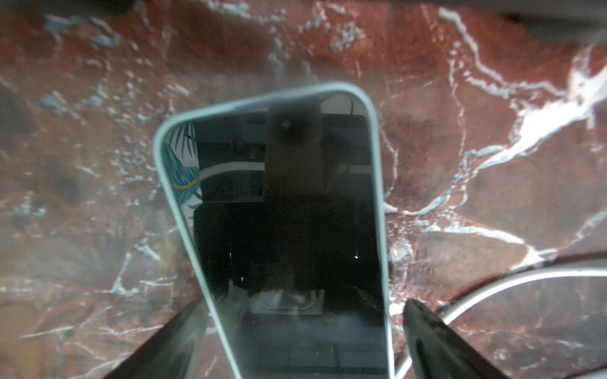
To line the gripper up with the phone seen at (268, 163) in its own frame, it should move 1.3 centimeters to the left and 5.9 centimeters up.
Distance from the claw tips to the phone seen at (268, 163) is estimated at 6.2 centimeters.
